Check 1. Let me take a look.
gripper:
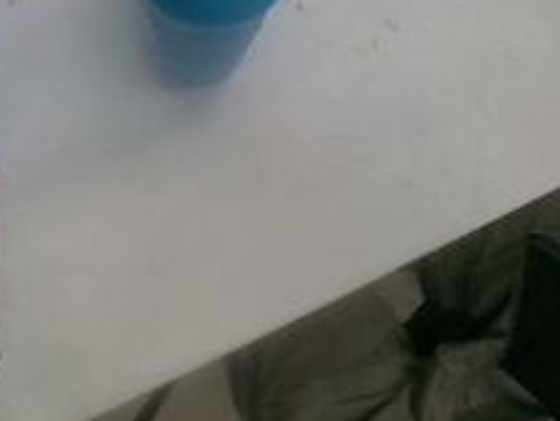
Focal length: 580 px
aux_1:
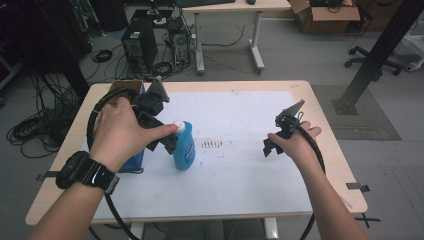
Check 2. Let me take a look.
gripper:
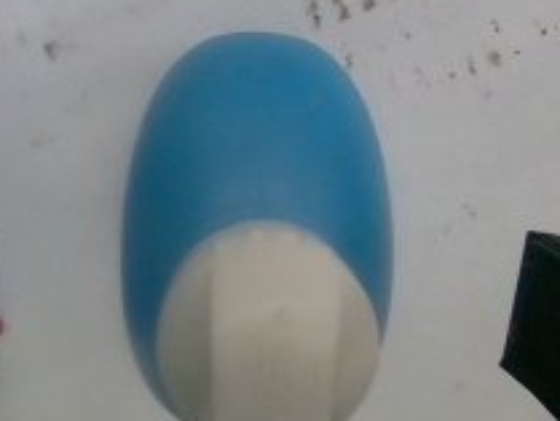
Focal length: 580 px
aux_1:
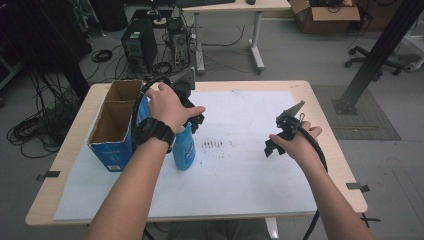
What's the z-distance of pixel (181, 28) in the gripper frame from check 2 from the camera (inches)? I'd estimate 10.0 inches.
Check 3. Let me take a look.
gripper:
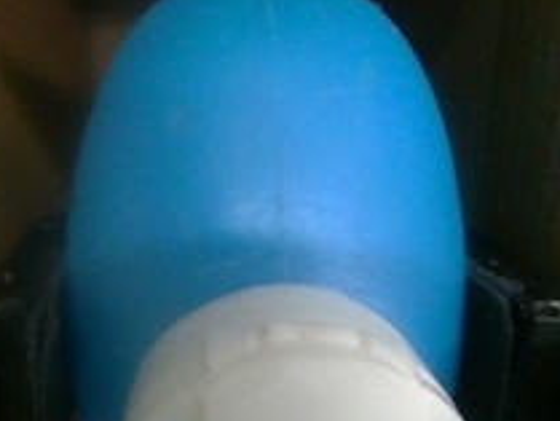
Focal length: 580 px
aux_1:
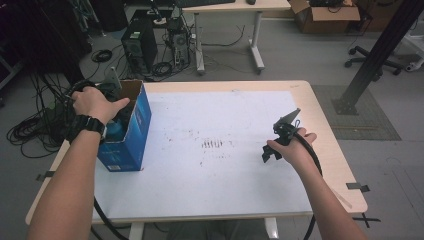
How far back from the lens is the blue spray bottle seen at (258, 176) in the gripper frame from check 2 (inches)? Depth: 3.8 inches.
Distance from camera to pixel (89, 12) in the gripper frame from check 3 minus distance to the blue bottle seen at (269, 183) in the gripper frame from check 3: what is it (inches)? 5.4 inches farther.
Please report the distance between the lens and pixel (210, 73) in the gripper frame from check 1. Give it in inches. Roughly 9.9 inches.
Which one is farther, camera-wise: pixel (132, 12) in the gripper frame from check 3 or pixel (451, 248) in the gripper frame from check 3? Probably pixel (132, 12) in the gripper frame from check 3.
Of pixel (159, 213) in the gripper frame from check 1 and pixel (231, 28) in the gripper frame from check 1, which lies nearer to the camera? Pixel (231, 28) in the gripper frame from check 1, by the look of it.
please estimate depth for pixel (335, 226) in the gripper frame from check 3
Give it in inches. 2.8 inches, roughly.
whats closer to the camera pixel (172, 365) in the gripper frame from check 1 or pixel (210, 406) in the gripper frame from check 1 Looks like pixel (172, 365) in the gripper frame from check 1.
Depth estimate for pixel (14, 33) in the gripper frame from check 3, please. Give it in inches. It's roughly 4.9 inches from the lens.
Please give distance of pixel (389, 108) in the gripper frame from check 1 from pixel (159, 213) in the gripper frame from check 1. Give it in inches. Approximately 5.4 inches.
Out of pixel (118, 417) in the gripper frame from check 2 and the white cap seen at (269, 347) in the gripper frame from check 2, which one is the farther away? Pixel (118, 417) in the gripper frame from check 2, I'd say.
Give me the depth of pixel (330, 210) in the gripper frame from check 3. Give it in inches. It's 2.8 inches away.
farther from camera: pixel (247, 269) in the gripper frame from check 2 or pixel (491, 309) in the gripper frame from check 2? pixel (491, 309) in the gripper frame from check 2
